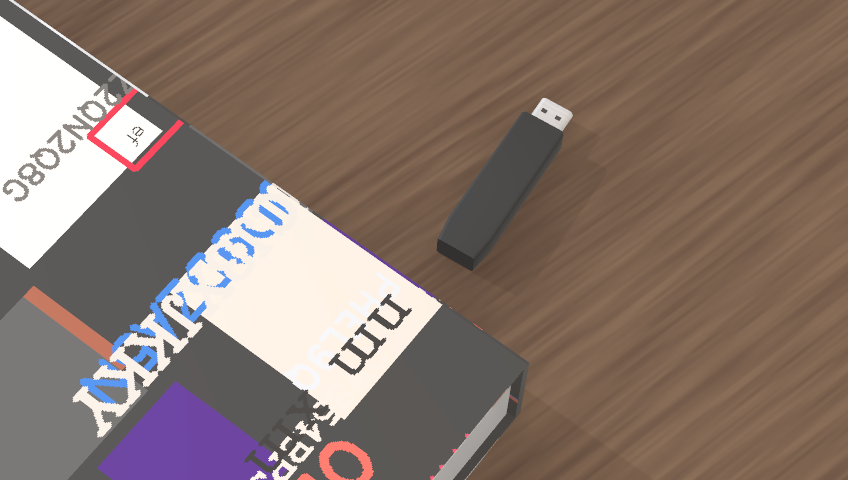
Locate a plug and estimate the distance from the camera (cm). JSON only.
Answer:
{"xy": [503, 184], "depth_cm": 48.0}

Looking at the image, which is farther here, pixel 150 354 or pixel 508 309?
pixel 508 309

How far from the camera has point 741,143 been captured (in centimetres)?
49.6

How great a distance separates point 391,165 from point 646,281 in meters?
0.064

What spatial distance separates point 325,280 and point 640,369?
75 millimetres

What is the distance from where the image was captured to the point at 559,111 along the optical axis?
19.38 inches

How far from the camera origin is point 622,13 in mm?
511

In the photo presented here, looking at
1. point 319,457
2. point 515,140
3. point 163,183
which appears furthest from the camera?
point 515,140

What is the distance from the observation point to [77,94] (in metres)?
0.464

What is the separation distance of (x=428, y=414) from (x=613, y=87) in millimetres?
108

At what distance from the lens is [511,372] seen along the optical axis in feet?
1.435

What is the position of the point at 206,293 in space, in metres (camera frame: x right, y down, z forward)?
(-0.045, 0.011, 0.443)

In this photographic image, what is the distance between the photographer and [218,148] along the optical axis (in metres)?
0.459

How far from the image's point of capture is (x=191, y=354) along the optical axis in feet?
1.434

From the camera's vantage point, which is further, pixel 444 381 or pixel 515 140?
pixel 515 140

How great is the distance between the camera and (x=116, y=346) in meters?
0.437

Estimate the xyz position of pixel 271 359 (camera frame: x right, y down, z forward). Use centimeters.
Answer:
(-3.1, 2.4, 43.7)

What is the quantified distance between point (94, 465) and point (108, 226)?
5.4cm
